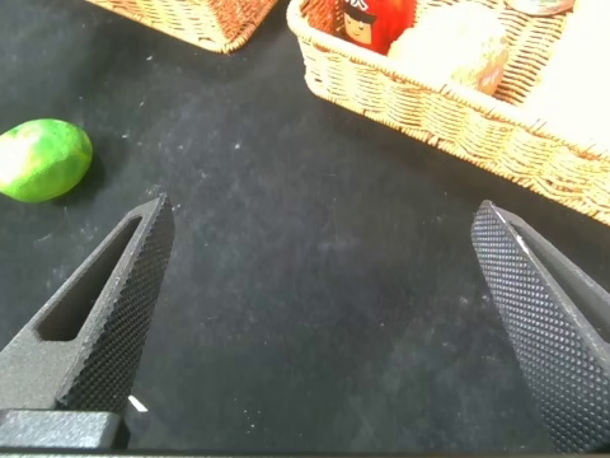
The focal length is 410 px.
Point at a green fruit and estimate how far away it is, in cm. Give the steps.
Location: (38, 157)
Edges: (39, 120), (39, 201)
Apparent size = 201 - 120 = 81 px
Physical size ~ 6.7 cm
Depth = focal length * physical size / apparent size = 410 * 6.7 / 81 = 33.9 cm
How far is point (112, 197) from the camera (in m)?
0.36
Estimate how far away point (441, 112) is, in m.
0.27
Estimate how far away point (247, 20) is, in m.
0.38
